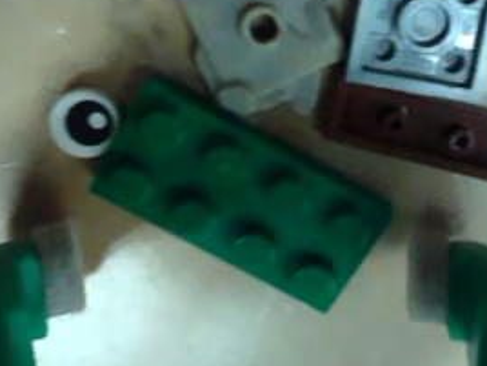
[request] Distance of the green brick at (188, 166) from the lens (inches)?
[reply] about 3.2 inches
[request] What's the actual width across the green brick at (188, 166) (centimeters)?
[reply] about 1.7 centimeters
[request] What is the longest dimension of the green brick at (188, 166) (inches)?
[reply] about 1.4 inches
